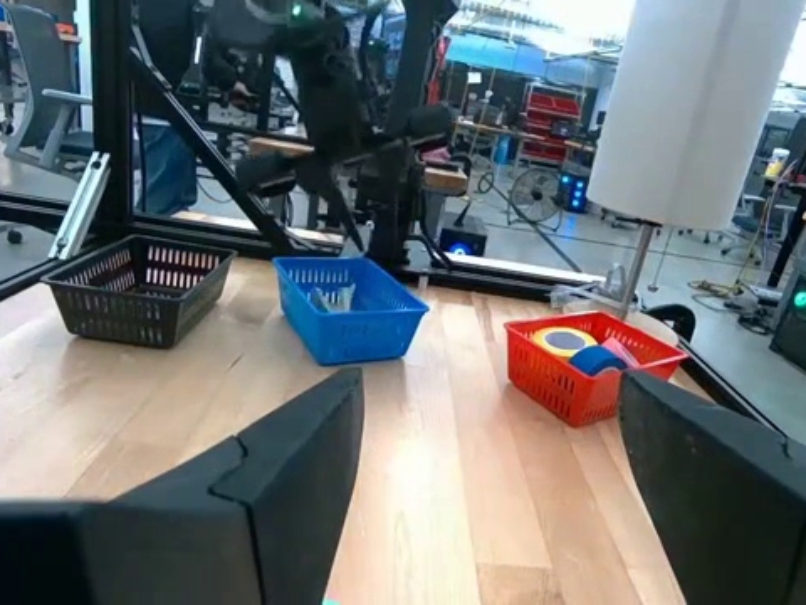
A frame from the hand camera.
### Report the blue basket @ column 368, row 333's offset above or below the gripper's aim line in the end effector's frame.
0.148 metres down.

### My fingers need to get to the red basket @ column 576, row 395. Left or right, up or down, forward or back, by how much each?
0.098 metres right / 0.177 metres down / 0.303 metres forward.

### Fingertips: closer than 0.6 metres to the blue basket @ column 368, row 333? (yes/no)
Yes.

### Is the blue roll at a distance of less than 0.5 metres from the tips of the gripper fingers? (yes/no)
Yes.

